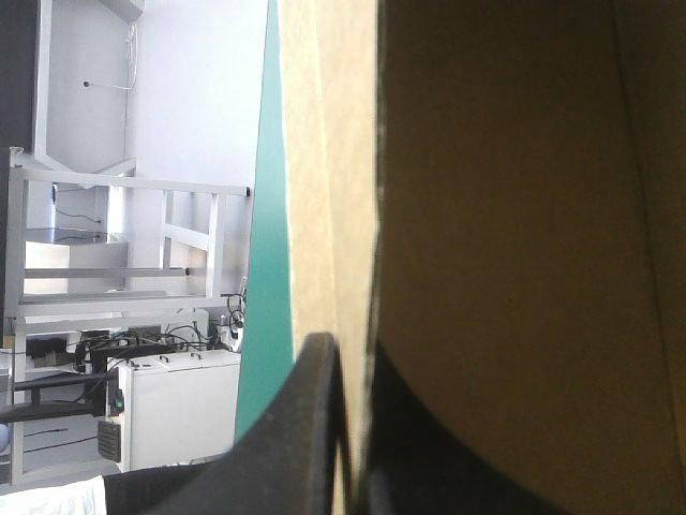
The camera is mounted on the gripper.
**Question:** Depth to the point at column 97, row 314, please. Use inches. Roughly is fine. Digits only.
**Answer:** 98

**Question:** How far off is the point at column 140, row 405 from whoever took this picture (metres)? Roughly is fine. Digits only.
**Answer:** 2.01

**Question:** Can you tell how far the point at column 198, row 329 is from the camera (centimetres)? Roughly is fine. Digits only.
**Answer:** 271

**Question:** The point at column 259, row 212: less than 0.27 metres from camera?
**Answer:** no

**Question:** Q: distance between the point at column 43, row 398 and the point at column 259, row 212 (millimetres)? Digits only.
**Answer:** 2087

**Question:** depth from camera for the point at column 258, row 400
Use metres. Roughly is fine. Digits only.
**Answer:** 0.53

